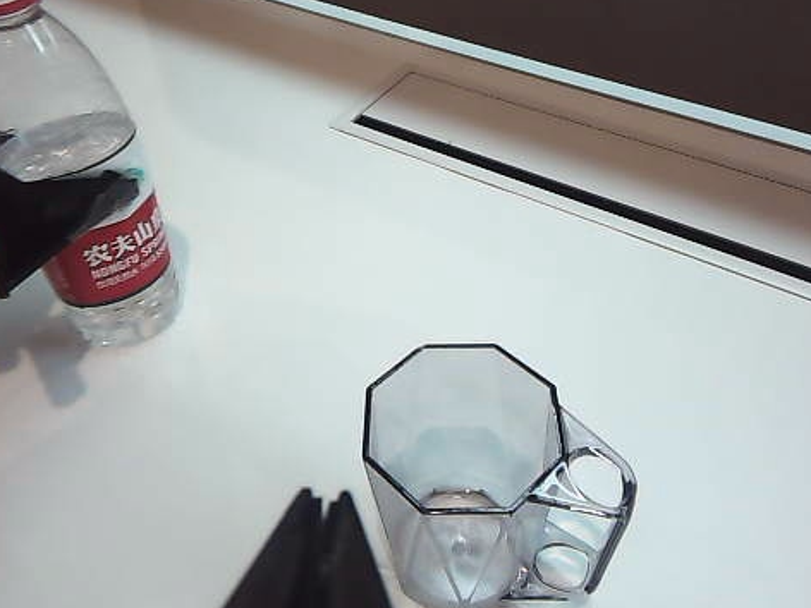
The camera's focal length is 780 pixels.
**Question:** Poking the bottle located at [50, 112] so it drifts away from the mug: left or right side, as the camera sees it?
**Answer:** right

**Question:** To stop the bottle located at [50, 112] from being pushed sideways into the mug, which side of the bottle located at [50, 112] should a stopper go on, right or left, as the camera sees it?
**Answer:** right

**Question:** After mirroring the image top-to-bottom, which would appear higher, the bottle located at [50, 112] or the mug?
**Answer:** the mug

